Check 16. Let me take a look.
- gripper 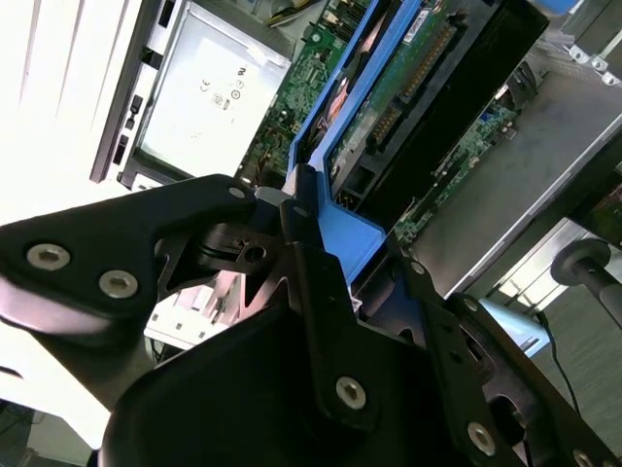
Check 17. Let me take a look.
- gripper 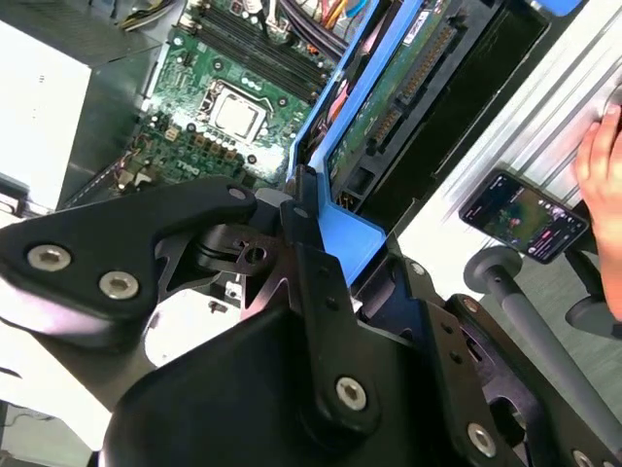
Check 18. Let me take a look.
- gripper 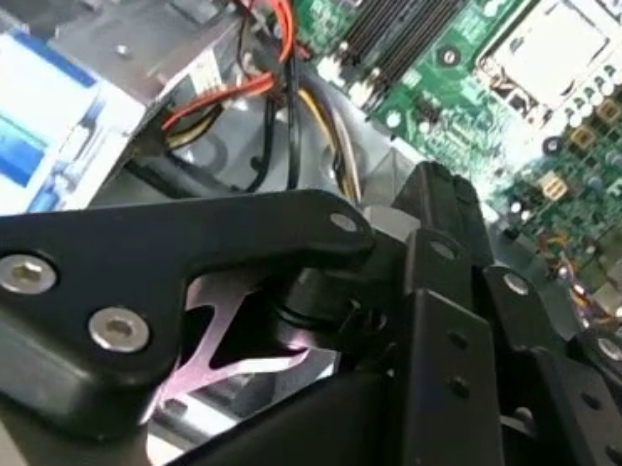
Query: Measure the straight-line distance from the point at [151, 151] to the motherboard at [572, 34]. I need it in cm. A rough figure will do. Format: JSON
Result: {"value_cm": 21}
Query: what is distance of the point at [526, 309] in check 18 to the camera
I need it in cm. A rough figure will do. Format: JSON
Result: {"value_cm": 12}
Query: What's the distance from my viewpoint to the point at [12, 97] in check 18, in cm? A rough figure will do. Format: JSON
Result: {"value_cm": 20}
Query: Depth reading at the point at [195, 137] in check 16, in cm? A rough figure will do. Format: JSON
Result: {"value_cm": 30}
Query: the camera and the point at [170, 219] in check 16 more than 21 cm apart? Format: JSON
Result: {"value": false}
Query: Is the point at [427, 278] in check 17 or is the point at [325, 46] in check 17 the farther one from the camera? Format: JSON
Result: {"value": "point at [325, 46] in check 17"}
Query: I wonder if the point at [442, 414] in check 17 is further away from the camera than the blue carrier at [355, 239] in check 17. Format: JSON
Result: {"value": false}
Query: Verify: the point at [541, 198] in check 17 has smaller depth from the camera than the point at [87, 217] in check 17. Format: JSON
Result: {"value": false}
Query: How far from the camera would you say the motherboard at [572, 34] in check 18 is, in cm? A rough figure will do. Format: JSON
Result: {"value_cm": 32}
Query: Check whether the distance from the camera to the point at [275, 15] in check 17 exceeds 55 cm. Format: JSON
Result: {"value": false}
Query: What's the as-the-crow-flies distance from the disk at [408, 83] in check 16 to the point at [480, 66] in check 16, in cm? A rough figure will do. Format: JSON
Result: {"value_cm": 2}
